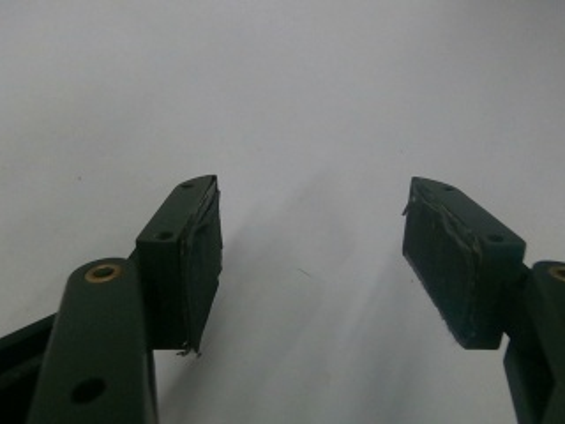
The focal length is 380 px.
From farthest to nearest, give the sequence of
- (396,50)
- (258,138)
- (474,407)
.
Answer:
(396,50)
(258,138)
(474,407)

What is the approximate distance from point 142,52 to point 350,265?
0.387 ft

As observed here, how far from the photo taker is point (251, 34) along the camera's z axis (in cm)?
16.7

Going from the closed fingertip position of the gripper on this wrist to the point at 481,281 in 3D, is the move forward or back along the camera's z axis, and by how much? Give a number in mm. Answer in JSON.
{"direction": "back", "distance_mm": 33}

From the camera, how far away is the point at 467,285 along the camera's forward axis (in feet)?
0.254

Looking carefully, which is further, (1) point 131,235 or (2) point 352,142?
(2) point 352,142

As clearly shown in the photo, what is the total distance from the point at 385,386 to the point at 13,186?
0.137 meters

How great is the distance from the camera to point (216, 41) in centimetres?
16.3

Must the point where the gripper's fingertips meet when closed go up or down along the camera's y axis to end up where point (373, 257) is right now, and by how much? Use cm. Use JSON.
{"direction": "down", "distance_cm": 2.1}

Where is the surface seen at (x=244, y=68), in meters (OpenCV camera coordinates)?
(-0.016, -0.060, 0.160)

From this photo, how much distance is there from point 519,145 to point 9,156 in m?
0.200

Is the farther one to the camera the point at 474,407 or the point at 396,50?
the point at 396,50

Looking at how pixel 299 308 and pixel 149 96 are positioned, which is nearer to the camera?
pixel 299 308

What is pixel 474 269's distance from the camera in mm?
75

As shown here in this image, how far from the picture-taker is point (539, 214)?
15.3 cm

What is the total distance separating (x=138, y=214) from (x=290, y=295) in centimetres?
5.8

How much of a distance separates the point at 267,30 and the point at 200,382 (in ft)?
0.470

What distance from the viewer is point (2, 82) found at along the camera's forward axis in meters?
0.142

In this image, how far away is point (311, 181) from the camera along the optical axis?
14.4 cm

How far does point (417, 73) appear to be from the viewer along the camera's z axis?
17.3 centimetres

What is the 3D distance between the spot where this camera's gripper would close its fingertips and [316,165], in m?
0.042

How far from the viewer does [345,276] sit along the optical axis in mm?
131

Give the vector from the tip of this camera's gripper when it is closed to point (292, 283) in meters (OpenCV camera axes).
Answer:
(-0.003, 0.028, 0.020)

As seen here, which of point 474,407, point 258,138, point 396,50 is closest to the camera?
point 474,407

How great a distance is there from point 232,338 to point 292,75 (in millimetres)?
108

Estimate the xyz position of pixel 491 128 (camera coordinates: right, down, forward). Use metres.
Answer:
(0.093, -0.037, 0.167)

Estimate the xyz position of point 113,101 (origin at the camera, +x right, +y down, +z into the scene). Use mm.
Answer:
(-63, -42, 145)
